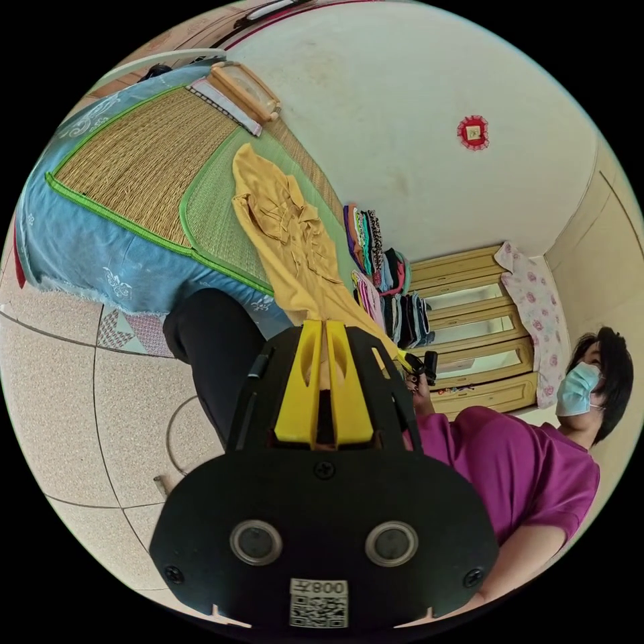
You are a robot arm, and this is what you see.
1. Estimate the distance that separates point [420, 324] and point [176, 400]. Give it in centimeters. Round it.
Roughly 189 cm in a straight line.
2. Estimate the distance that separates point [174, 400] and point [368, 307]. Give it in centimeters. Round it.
Roughly 119 cm in a straight line.
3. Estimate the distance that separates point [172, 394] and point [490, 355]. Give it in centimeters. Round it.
Roughly 274 cm in a straight line.
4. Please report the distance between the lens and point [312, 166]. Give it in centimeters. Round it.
Depth: 93 cm.
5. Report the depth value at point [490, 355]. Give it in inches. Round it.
Estimated at 63 in.
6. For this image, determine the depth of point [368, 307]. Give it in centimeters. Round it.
Estimated at 116 cm.
